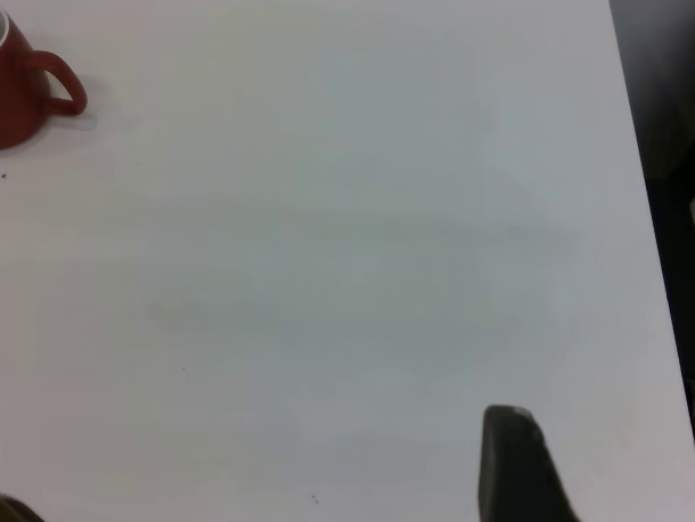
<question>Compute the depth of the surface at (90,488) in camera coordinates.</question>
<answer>440 millimeters</answer>
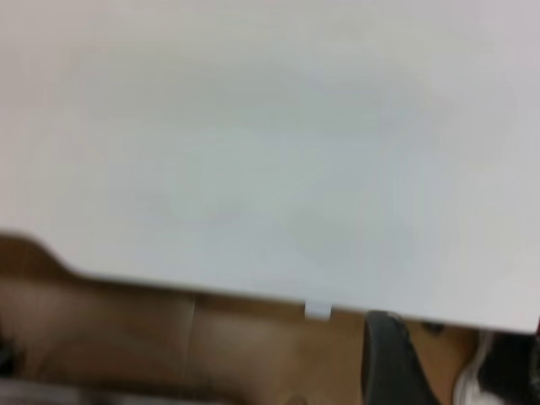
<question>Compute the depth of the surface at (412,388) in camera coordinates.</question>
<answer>91 millimeters</answer>
